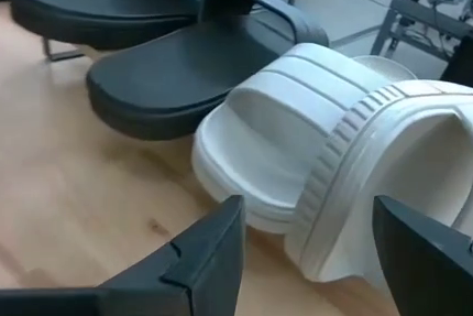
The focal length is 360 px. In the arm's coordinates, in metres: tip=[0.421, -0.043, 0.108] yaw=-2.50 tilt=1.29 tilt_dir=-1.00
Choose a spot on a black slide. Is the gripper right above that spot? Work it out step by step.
Black slide: pixel (160, 83)
Spot straight below the gripper: below the picture
Gap right in the picture ≈ -0.083 m
Gap up in the picture ≈ 0.141 m
Picture right, in the arm's axes = (cos(yaw), sin(yaw)) = (cos(-2.50), sin(-2.50)) = (-0.801, -0.598)
Picture up, in the arm's axes = (-sin(yaw), cos(yaw)) = (0.598, -0.801)
Move = gap right · picture right + gap up · picture up = -0.083 · (-0.801, -0.598) + 0.141 · (0.598, -0.801) = (0.151, -0.063) m
Target = tip + move = (0.421, -0.043) + (0.151, -0.063) = (0.572, -0.106) m
Length of the move = √(0.151² + (-0.063)²) = 0.164 m
Lined up (within 0.02 m)? 0.164 ≥ 0.02, so no
